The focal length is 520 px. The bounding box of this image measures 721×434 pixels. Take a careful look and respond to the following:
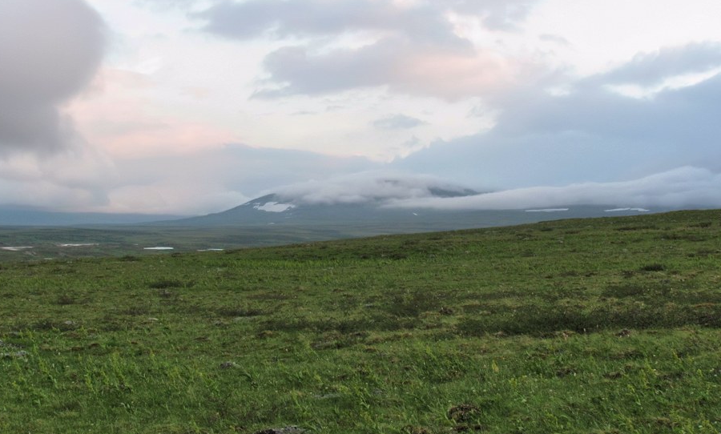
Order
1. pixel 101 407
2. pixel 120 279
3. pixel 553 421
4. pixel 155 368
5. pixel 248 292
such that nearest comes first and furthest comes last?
pixel 553 421
pixel 101 407
pixel 155 368
pixel 248 292
pixel 120 279

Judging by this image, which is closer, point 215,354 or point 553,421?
point 553,421

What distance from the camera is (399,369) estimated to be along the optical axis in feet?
60.1

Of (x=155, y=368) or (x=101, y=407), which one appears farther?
(x=155, y=368)

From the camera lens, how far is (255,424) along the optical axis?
14220 millimetres

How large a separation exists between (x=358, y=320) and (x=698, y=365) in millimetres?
15325

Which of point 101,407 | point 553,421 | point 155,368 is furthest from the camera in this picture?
point 155,368

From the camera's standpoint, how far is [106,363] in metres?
20.6

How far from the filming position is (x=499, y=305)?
28760 millimetres

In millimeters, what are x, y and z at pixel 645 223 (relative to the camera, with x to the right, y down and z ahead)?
(36468, 867, 68730)

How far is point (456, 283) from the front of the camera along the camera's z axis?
126ft

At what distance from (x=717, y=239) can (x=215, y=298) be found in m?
46.2

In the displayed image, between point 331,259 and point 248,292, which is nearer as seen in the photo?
point 248,292

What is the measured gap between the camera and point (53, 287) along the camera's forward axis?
43633 millimetres

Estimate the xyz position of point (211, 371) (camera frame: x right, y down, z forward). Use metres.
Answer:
(-5.48, 5.68, 19.19)

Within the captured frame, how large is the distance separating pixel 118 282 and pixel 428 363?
3642cm

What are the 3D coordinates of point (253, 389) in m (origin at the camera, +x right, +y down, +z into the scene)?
(-3.51, 5.65, 17.22)

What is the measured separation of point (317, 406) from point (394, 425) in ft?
9.64

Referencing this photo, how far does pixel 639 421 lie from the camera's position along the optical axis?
1240 centimetres

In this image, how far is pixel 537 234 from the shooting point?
6832 centimetres

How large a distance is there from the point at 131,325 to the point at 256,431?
58.2ft

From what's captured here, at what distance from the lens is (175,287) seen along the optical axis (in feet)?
142

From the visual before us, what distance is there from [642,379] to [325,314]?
17.8 m
